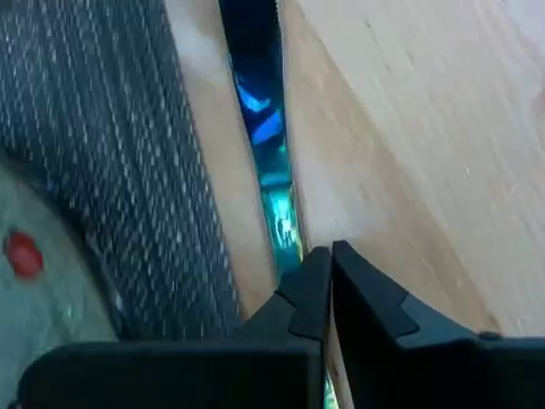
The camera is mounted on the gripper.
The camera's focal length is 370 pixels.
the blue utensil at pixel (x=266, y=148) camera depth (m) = 0.12
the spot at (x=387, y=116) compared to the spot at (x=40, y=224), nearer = spot at (x=387, y=116)
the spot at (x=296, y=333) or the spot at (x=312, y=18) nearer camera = spot at (x=296, y=333)
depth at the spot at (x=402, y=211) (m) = 0.10
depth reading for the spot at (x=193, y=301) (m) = 0.13
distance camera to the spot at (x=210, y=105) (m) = 0.13
